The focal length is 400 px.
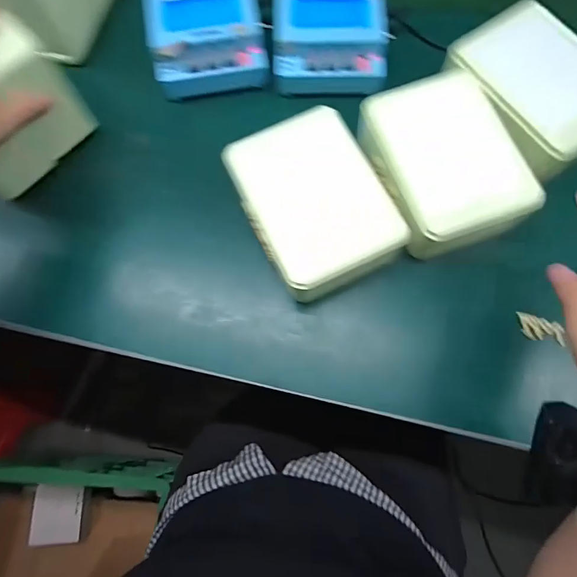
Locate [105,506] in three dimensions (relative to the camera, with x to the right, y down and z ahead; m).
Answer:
(-0.381, 0.458, 0.835)

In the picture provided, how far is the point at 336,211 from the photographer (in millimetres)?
326

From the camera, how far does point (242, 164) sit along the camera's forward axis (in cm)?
33.0

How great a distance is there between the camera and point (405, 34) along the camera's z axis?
431 millimetres

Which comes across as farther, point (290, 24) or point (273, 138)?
point (290, 24)

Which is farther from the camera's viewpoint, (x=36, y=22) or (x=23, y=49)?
(x=36, y=22)

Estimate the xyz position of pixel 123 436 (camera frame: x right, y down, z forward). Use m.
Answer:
(-0.446, 0.404, 1.085)

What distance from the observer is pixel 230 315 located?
356mm

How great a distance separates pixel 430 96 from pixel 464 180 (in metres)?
0.082

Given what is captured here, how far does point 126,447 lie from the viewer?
1085 mm

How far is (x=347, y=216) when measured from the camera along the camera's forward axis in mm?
324

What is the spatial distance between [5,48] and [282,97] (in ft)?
0.771

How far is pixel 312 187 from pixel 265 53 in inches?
6.68

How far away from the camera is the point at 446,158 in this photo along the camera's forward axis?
0.339 m

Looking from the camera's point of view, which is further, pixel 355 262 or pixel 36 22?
pixel 36 22

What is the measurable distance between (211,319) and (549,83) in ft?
1.225

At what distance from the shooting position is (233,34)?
0.377m

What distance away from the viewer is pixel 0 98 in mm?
301

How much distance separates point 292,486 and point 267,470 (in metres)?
0.034

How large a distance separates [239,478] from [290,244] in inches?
10.32

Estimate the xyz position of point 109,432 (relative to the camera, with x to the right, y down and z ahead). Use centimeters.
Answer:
(-47.4, 38.5, 106.7)
